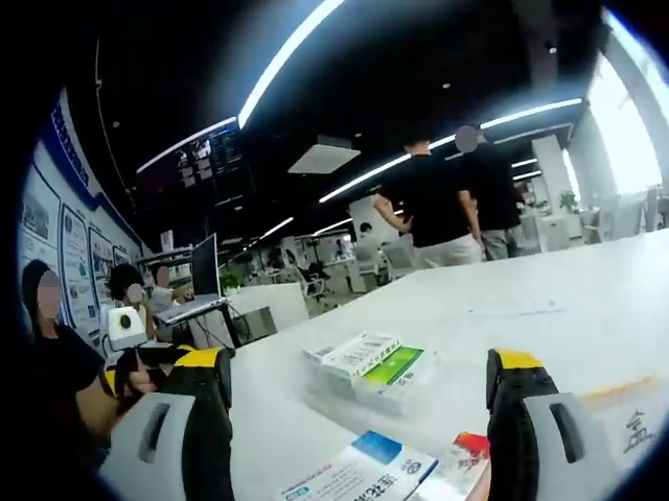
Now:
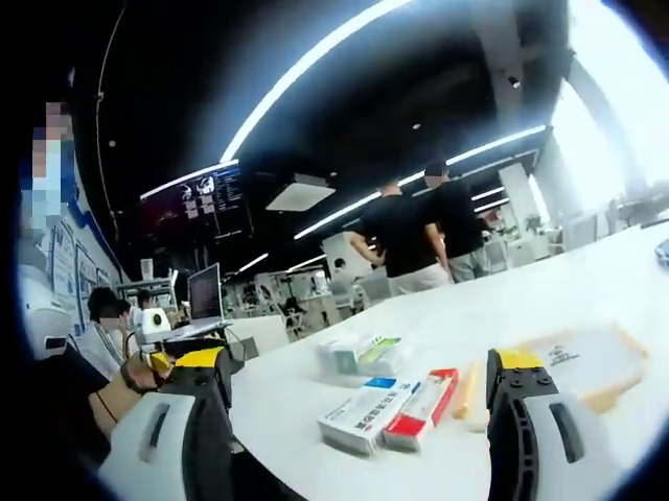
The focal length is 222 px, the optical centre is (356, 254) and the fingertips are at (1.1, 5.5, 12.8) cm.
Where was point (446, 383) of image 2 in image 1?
[480, 470]
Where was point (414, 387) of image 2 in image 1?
[426, 472]
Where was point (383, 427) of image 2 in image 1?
out of view
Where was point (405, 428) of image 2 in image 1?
out of view
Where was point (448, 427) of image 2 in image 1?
out of view
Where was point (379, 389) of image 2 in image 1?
[371, 463]
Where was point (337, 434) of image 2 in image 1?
out of view
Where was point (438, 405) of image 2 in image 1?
out of view
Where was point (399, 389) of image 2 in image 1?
[401, 472]
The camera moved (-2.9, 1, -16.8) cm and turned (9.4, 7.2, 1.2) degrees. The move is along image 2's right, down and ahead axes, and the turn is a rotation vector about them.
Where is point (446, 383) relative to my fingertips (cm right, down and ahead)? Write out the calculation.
Same point in image 1: (480, 470)
Lens distortion: too large to triangulate
Depth ~ 23.8 cm
Right of the camera ~ 11.8 cm
Down from the camera ~ 17.0 cm
Offset = (right, down, depth) - fingertips = (11.8, 17.0, 23.8) - (1.1, 5.5, 12.8) = (10.7, 11.5, 11.0) cm
Between the fingers? no
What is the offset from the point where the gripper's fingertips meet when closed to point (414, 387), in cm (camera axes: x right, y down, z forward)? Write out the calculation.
Same point in image 1: (426, 472)
Lens distortion: too large to triangulate
Depth ~ 24.8 cm
Right of the camera ~ 7.6 cm
Down from the camera ~ 17.7 cm
Offset = (right, down, depth) - fingertips = (7.6, 17.7, 24.8) - (1.1, 5.5, 12.8) = (6.5, 12.2, 12.0) cm
Between the fingers? no
